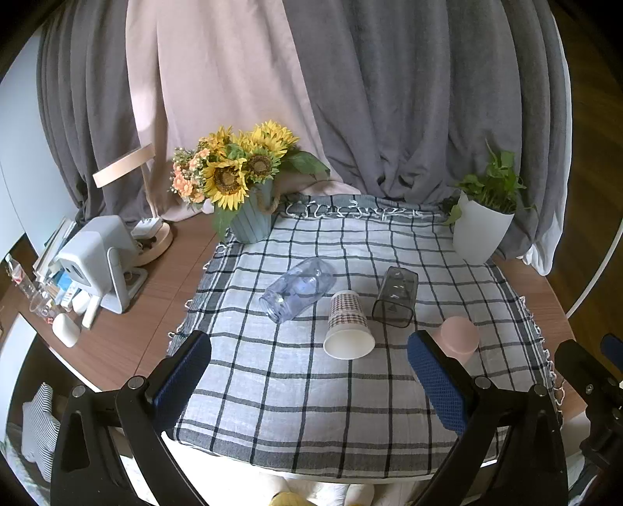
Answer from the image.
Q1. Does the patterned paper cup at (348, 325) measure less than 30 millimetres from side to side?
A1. No.

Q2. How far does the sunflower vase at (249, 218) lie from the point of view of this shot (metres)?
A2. It's 0.505 metres away.

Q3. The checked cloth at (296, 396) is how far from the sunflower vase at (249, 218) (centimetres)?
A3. Around 37.1 centimetres, point to point.

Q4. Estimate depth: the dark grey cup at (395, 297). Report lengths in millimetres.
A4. Looks like 351 millimetres.

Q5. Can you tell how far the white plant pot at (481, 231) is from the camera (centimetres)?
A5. 41.0 centimetres from the camera.

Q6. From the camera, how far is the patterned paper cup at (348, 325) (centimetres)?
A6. Roughly 30.7 centimetres from the viewpoint.

